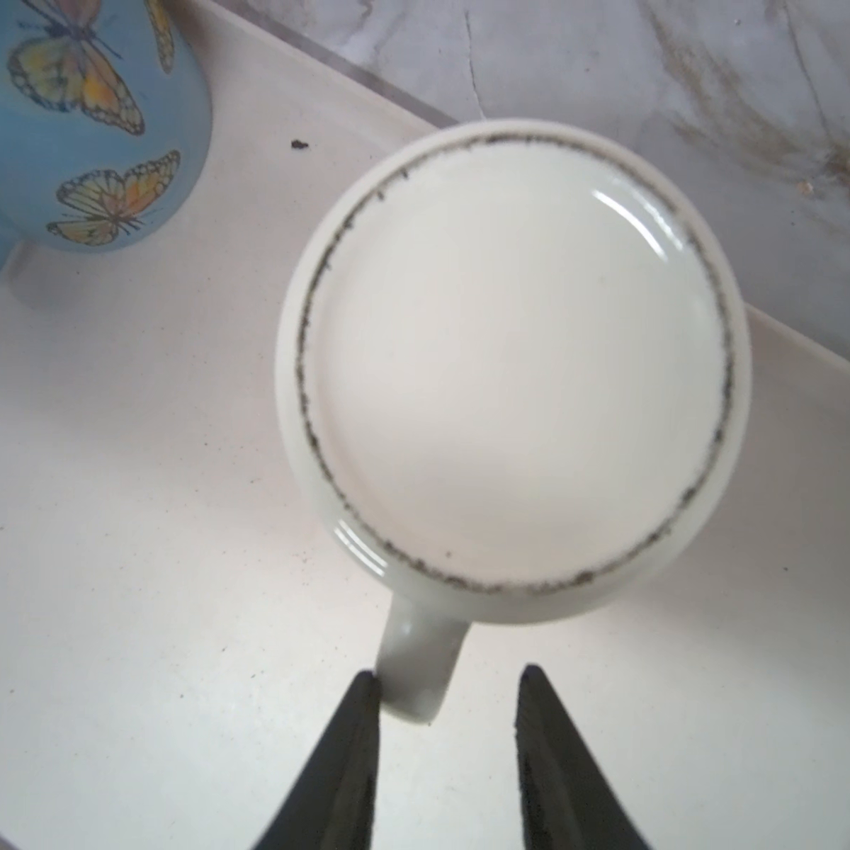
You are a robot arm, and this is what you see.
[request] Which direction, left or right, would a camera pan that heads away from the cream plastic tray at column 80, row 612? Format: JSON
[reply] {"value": "right"}
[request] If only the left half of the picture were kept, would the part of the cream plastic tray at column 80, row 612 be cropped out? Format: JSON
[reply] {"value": "no"}
